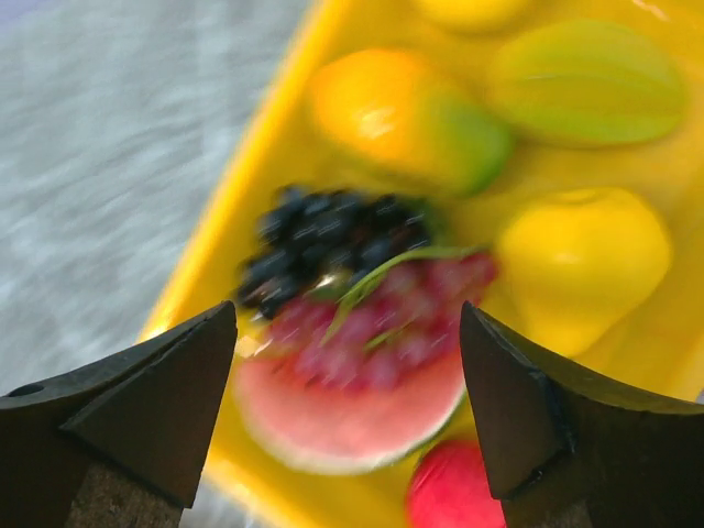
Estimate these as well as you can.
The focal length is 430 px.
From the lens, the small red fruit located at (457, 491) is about 21.1 cm away.
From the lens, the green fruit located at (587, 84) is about 21.0 cm away.
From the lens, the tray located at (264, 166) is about 23.4 cm away.
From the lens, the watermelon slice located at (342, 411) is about 24.4 cm away.
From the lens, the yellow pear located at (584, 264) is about 19.9 cm away.
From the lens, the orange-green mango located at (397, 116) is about 21.2 cm away.
